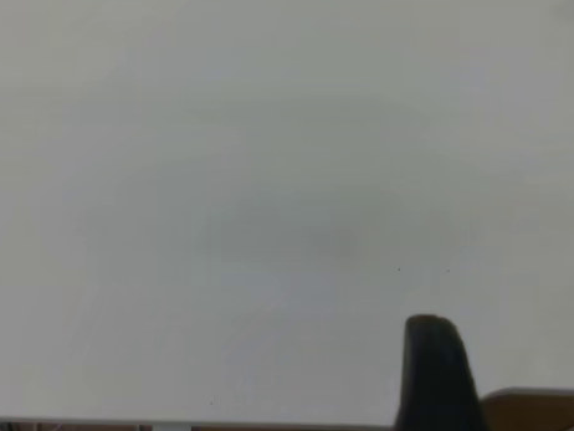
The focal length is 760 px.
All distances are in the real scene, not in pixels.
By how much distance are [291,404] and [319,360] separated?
0.030 metres

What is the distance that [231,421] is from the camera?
446 mm

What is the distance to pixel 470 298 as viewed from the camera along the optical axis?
0.471 m

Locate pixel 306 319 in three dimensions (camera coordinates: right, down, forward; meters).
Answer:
(0.012, 0.064, 0.468)

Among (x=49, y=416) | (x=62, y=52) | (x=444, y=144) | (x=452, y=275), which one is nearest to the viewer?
(x=49, y=416)

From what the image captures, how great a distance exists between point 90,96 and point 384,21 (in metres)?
0.220

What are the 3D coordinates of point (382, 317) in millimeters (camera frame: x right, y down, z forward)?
(58, 62, 465)

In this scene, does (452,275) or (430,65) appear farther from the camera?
(430,65)

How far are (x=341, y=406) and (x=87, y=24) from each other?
0.331 m

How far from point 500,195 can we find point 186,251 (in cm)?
20.8

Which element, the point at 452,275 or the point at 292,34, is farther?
the point at 292,34

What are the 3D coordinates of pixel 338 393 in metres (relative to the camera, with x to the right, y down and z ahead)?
(0.030, 0.104, 0.449)

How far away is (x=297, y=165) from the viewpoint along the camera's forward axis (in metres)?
0.512

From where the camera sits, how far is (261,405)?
1.469 feet

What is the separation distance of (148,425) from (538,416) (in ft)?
3.237

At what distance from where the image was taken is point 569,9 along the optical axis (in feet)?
1.853

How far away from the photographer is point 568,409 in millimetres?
1279

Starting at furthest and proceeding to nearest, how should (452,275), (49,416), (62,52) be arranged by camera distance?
(62,52), (452,275), (49,416)

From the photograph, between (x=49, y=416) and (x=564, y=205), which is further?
(x=564, y=205)

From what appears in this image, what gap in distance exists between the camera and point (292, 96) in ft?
1.758

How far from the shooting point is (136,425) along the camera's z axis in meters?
0.451

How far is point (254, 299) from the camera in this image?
0.474m
